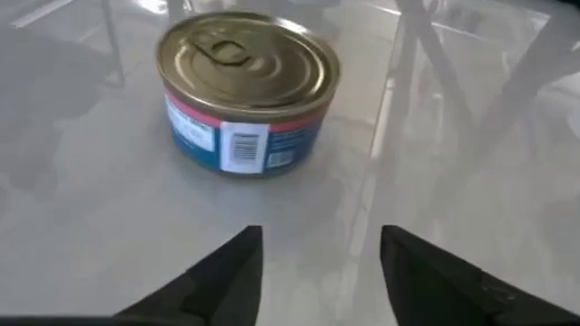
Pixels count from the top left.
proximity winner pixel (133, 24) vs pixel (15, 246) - Pixel (15, 246)
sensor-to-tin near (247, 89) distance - 15.6 cm
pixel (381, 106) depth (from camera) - 24.2 cm
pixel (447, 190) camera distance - 19.8 cm
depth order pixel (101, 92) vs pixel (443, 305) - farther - Pixel (101, 92)
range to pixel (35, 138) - 17.9 cm
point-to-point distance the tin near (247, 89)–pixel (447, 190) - 12.2 cm
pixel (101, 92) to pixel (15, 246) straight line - 10.0 cm
